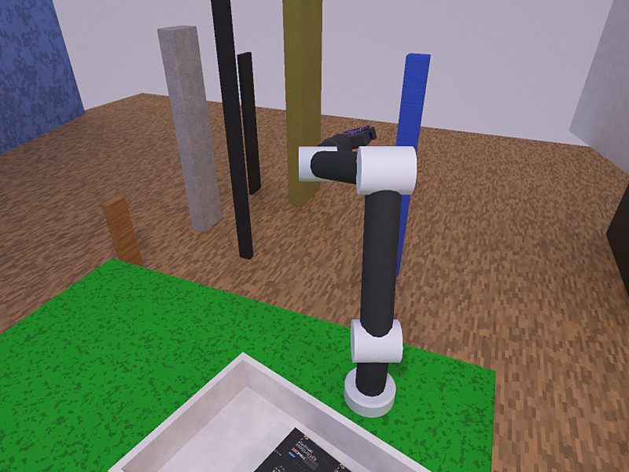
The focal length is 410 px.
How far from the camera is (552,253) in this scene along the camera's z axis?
7.991 ft

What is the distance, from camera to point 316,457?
2.063 feet

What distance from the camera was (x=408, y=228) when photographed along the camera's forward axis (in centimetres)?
267.4

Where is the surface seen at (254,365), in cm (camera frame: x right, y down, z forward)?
(-10.5, 22.5, 71.0)

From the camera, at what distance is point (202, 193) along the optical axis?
2506 mm

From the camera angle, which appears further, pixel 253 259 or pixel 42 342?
pixel 253 259

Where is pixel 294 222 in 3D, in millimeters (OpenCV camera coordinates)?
(-134, -92, 2736)

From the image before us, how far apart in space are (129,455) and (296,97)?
89.76 inches

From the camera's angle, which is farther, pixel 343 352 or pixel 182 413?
pixel 343 352

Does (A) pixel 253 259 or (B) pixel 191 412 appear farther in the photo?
(A) pixel 253 259

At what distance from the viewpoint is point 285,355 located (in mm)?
826

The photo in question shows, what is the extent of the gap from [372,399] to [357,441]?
0.097 meters

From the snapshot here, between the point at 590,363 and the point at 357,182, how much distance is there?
1.708 metres

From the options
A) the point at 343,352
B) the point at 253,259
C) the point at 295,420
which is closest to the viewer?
the point at 295,420

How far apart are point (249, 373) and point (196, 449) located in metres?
0.143

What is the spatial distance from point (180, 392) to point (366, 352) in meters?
0.364

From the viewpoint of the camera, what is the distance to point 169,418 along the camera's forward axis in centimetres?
62.3

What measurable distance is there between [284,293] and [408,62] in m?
1.227

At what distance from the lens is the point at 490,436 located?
0.682 m

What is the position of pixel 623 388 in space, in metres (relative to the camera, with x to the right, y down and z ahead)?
(1.235, 0.609, 1.633)

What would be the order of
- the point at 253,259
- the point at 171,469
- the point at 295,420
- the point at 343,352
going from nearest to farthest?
the point at 171,469, the point at 295,420, the point at 343,352, the point at 253,259

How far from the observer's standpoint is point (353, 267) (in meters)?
2.306

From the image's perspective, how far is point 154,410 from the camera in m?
0.719
